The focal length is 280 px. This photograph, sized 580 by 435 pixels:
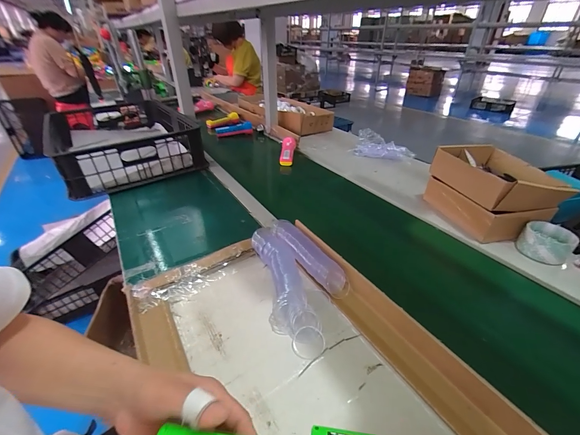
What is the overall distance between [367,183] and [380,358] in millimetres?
571

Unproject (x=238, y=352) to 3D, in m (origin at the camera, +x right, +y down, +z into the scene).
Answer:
(-0.076, 0.197, 0.407)

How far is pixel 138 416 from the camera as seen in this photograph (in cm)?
23.6

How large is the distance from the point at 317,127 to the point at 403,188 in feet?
1.885

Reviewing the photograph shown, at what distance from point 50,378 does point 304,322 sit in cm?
30.2

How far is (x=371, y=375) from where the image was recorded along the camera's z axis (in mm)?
371

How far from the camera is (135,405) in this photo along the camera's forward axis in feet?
0.777

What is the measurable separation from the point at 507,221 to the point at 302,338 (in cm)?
51.2

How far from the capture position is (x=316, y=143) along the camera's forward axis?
1.166 meters

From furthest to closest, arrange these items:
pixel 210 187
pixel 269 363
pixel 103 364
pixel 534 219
pixel 210 187 > pixel 534 219 > pixel 269 363 > pixel 103 364

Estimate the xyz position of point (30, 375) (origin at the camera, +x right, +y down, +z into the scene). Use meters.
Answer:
(-0.258, 0.157, 0.276)

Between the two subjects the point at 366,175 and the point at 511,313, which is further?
the point at 366,175

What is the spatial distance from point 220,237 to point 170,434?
1.405 feet

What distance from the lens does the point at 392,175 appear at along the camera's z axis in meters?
0.933

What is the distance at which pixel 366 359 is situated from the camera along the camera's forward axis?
38.7 centimetres

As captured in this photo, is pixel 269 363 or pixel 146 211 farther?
pixel 146 211

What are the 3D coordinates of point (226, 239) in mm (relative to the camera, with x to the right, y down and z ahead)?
(-140, 48, 612)

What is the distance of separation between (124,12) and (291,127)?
1.590 metres

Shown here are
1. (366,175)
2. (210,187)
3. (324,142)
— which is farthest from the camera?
(324,142)

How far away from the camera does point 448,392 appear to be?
1.149 ft

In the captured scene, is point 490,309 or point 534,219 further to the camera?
point 534,219

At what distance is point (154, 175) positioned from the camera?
2.832 ft

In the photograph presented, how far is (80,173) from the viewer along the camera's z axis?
2.444 ft
